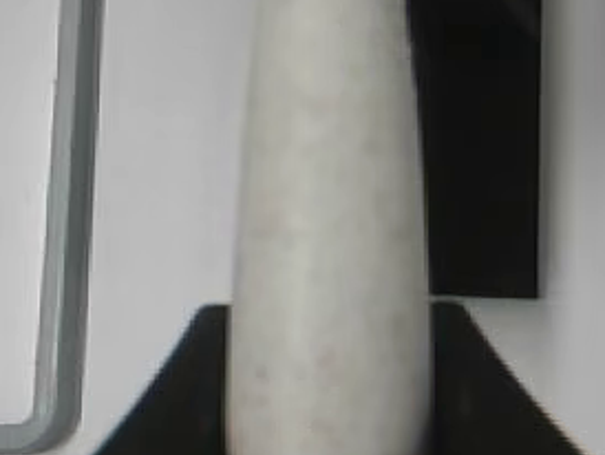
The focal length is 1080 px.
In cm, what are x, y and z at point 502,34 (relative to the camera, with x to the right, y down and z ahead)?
(5.7, -5.5, 30.3)

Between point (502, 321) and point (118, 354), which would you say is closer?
point (502, 321)

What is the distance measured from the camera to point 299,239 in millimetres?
89

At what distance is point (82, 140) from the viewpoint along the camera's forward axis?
33.9 centimetres

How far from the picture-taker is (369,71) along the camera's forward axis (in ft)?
0.315

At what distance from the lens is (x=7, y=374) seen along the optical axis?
324mm

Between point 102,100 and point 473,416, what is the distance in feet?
0.883

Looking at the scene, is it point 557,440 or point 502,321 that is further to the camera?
point 502,321

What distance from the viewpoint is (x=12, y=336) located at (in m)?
0.327

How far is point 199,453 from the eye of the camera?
0.290 feet

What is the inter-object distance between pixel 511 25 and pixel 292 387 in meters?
0.230

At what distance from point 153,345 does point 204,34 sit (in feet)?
0.320

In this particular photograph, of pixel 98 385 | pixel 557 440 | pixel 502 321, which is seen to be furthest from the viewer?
pixel 98 385

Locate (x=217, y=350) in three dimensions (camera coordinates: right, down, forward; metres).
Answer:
(-0.008, 0.012, 0.105)

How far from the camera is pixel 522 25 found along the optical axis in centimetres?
29.7

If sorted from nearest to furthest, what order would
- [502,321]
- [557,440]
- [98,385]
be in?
1. [557,440]
2. [502,321]
3. [98,385]

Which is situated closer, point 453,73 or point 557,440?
point 557,440

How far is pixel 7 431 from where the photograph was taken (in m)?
0.319

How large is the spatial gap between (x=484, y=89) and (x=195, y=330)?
21.4cm

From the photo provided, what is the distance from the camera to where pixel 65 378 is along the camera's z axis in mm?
322

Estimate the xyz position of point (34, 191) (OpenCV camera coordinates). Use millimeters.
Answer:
(-82, -11, 335)

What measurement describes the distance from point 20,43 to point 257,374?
0.926ft

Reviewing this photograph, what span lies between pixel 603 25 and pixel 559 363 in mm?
98
